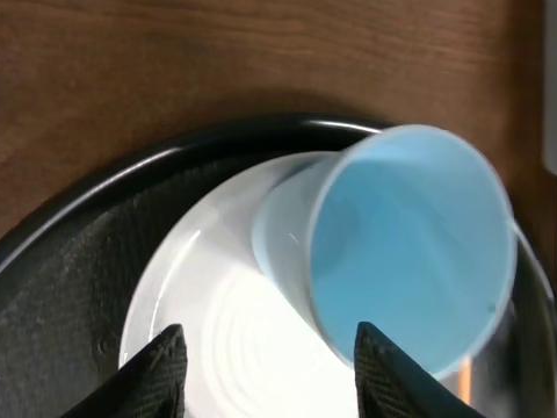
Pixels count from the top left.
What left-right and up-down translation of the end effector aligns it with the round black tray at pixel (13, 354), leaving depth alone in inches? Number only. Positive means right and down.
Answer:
(-4.2, 2.0)
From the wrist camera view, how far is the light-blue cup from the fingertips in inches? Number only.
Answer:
3.6
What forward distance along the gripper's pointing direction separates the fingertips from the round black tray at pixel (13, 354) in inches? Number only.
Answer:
1.7
